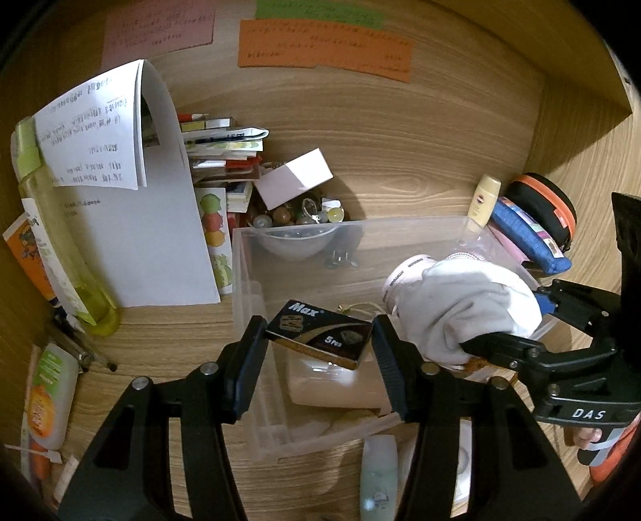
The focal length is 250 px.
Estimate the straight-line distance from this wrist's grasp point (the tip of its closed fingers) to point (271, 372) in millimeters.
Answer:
75

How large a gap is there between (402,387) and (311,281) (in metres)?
0.18

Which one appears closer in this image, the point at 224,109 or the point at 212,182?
the point at 212,182

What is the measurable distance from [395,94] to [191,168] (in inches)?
10.09

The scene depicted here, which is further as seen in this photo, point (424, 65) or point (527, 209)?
point (527, 209)

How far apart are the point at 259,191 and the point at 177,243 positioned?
0.09 m

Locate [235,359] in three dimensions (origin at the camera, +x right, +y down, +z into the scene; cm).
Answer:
(-3.1, 3.7, 8.2)

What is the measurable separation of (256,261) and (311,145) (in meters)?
0.16

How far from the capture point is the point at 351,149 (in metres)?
0.29

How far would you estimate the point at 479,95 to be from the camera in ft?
0.84

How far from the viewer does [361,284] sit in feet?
0.85

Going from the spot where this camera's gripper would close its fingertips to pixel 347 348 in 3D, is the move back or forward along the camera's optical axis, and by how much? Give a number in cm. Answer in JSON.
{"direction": "back", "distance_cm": 2.6}

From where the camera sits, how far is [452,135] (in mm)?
298

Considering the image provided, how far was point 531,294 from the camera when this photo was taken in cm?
12.3

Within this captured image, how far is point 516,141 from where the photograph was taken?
313mm

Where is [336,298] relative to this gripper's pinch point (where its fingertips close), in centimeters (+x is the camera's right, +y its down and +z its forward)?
(1.6, 0.4, 11.1)

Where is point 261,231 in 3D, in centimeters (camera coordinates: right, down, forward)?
(-4.7, -2.2, 19.2)

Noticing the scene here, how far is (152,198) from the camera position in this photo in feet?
0.49

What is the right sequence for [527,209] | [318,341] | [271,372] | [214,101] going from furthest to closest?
[527,209], [214,101], [271,372], [318,341]

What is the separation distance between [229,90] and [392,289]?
0.861 feet

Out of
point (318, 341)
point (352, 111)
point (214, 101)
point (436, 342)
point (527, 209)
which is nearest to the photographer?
point (318, 341)

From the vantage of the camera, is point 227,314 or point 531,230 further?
point 531,230

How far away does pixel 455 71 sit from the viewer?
9.09 inches

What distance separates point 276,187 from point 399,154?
18.7cm

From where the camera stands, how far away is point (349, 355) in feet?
0.33

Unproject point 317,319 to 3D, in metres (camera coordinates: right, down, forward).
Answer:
(-0.001, 0.030, 0.119)

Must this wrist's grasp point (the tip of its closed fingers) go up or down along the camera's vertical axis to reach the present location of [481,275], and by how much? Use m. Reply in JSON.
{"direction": "up", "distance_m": 0.024}
